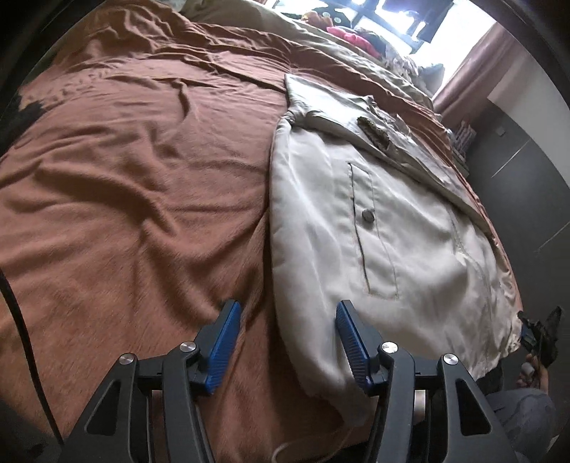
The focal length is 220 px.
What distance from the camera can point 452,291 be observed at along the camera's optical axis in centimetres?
17.7

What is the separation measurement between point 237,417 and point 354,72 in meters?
0.904

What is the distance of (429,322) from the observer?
141 mm

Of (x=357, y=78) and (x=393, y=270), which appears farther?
(x=357, y=78)

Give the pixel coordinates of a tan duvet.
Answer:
(320, 46)

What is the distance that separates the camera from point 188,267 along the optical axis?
11.0 cm

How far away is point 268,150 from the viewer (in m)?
0.200

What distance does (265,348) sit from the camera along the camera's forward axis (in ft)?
0.338

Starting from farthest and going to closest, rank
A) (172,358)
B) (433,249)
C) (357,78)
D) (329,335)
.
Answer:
(357,78) → (433,249) → (329,335) → (172,358)

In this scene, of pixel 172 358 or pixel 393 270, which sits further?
pixel 393 270

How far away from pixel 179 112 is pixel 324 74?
606 millimetres

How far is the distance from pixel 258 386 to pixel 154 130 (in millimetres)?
218

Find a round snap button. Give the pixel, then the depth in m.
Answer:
(367, 214), 0.188 m

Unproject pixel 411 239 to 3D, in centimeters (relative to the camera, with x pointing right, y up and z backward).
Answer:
(12.9, 0.7, -20.0)

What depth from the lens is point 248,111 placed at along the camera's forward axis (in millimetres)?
238

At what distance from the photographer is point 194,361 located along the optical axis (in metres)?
0.069

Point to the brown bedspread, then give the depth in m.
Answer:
(124, 177), 0.119 m

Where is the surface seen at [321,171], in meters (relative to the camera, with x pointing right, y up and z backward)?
(0.033, 0.071, -0.198)

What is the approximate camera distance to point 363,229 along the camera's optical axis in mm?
176

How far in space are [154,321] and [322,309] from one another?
0.085m
